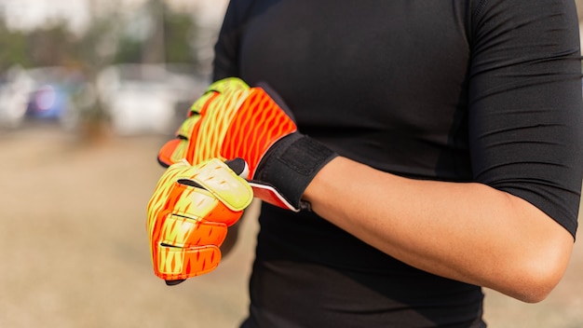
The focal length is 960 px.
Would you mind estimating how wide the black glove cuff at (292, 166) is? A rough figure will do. 76 mm.
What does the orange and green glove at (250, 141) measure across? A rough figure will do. 101 mm.
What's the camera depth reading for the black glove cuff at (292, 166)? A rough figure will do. 984 mm.
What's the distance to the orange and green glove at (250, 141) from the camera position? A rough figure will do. 1023 mm.
